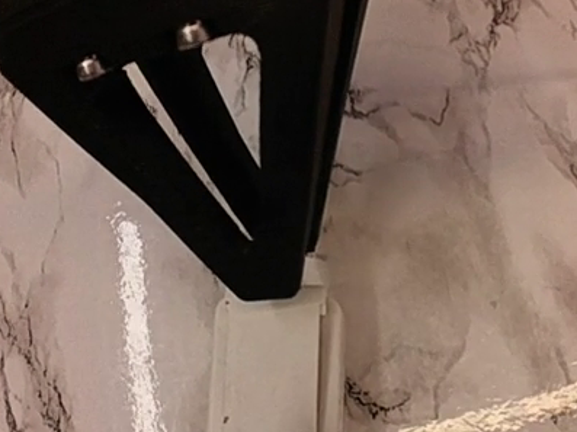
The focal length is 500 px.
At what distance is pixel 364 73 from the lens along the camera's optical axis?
186 millimetres

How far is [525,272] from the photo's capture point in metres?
0.146

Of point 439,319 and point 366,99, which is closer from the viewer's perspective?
point 439,319

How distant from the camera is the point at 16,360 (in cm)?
16.0

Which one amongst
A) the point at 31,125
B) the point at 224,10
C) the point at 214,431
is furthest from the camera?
the point at 31,125

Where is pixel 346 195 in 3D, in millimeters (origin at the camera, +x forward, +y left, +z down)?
(166, -19, -7)

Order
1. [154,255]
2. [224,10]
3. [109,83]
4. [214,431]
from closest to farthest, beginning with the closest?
[224,10]
[109,83]
[214,431]
[154,255]

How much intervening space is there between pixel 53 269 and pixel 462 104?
6.44 inches

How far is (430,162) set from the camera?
0.547ft

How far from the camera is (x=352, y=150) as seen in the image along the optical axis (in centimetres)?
17.3

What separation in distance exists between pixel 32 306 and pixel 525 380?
0.559 ft

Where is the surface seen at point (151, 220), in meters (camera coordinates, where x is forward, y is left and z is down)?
(0.174, 0.048, 0.001)

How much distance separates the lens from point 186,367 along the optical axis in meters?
0.151

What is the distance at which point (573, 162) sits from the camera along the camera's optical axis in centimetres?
15.9

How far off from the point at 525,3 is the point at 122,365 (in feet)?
0.711

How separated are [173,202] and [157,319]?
69 mm

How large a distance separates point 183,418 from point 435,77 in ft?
0.490

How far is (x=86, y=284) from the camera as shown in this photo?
0.168 metres

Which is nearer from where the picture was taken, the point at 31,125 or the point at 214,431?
the point at 214,431

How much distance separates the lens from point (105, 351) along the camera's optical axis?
157mm

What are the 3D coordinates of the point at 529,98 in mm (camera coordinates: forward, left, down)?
(171, -91, -45)

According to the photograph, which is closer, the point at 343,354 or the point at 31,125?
the point at 343,354

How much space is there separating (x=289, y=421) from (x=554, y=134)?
0.442 feet
